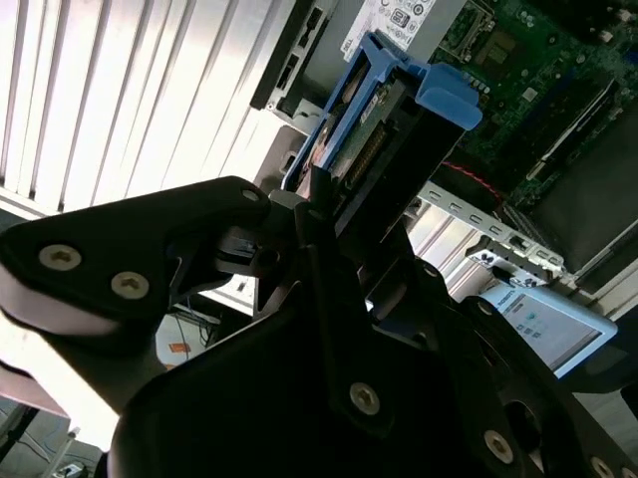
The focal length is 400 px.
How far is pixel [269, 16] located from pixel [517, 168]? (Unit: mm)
308 millimetres
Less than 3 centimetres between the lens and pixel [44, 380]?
no
